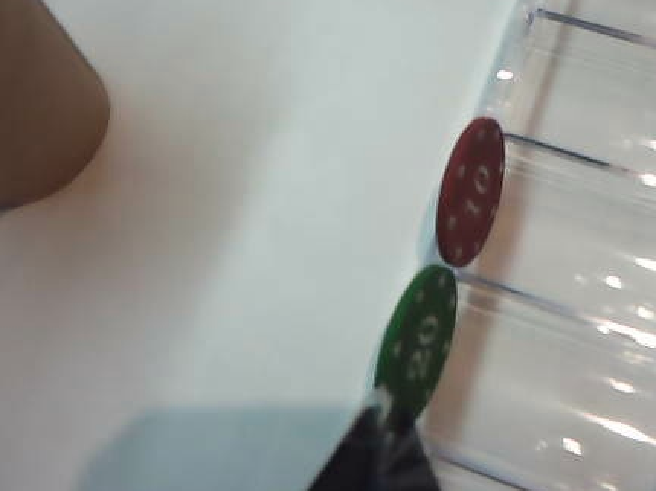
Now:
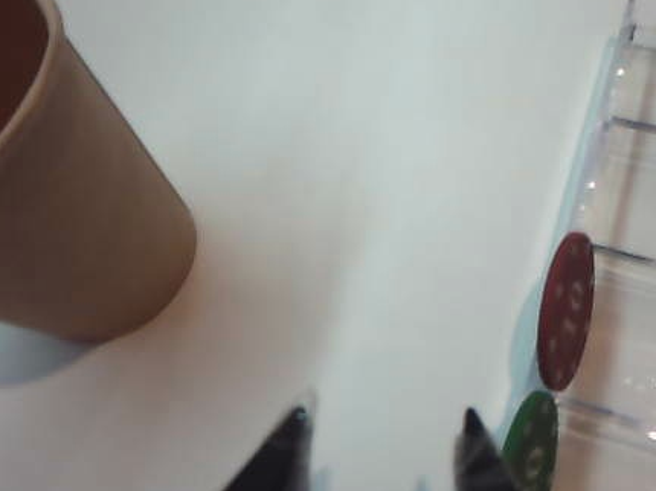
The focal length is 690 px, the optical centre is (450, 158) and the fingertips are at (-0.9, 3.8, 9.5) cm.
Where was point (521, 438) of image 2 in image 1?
[412, 305]
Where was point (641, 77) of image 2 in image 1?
out of view
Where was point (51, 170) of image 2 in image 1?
out of view
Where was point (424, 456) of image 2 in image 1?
[328, 325]
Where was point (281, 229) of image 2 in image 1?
[195, 108]
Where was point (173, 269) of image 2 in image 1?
[82, 141]
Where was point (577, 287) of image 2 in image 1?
[483, 171]
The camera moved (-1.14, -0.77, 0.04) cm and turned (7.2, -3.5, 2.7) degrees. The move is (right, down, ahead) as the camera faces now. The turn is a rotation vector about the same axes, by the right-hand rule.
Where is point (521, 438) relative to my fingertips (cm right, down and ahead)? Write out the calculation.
Match in image 1: (412, 305)
Lens distortion: small
Without the rotation = (412, 305) rotated by (-7.2, 3.5, -2.7) degrees = (463, 399)
Parallax in x = 463 - 521 = -58 px
Pixels from centre = 463 - 450 = 13 px
Depth = (focal length * move right - pixels from centre * move ahead) / parallax = (690 * (-1.14) - 13 * 0.04) / (-58) = (-786.6 - 0.52) / (-58) = -787.12 / (-58) = 13.6 cm
Right of the camera = (x - centre x) * depth / focal length = (521 - 450) * 13.6 / 690 = 1.4 cm
Down from the camera = (y - centre y) * depth / focal length = (438 - 158) * 13.6 / 690 = 5.5 cm
From the fingertips = (right, down, depth) - fingertips = (1.4, 5.5, 13.6) - (-0.9, 3.8, 9.5) = (2.3, 1.7, 4.1) cm
Between the fingers? no
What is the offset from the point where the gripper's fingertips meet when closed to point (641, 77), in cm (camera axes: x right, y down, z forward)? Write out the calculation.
Match in image 1: out of view, so can't triangulate
Estimated depth ~ 22.5 cm
Right of the camera = (x - centre x) * depth / focal length = (641 - 450) * 22.5 / 690 = 6.2 cm
Down from the camera = (y - centre y) * depth / focal length = (77 - 158) * 22.5 / 690 = -2.6 cm
From the fingertips = (right, down, depth) - fingertips = (6.2, -2.6, 22.5) - (-0.9, 3.8, 9.5) = (7.1, -6.4, 13.0) cm
Between the fingers? no
